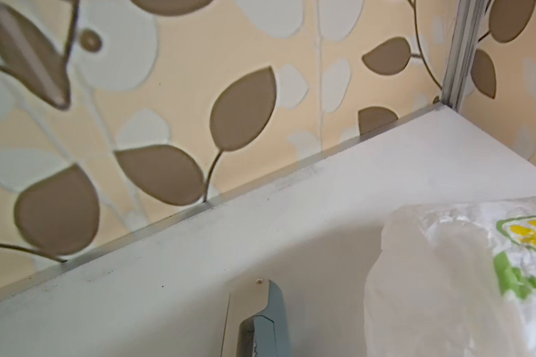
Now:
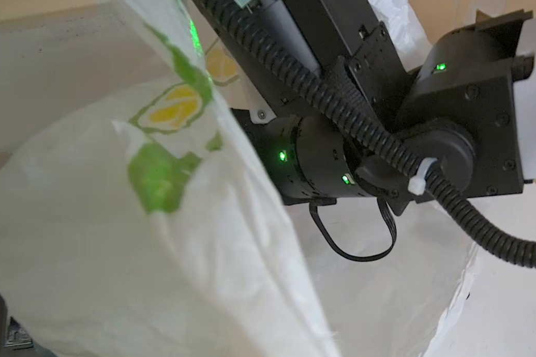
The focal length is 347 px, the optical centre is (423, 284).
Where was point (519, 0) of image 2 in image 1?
out of view
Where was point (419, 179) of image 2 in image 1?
moved
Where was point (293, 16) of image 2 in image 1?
moved
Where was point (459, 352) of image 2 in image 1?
out of view
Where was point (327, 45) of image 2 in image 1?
moved
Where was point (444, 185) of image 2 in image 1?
moved
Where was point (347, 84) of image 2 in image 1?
moved
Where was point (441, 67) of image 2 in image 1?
moved
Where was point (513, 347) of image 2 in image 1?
out of view
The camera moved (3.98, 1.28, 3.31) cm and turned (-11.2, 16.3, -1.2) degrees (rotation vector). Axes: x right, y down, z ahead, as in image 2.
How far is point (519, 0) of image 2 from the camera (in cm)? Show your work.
Same point in image 1: out of view, so can't triangulate
Estimated depth ≈ 50.8 cm
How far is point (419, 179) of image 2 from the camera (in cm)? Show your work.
Same point in image 1: it moved, so can't triangulate
Estimated depth ≈ 14.7 cm
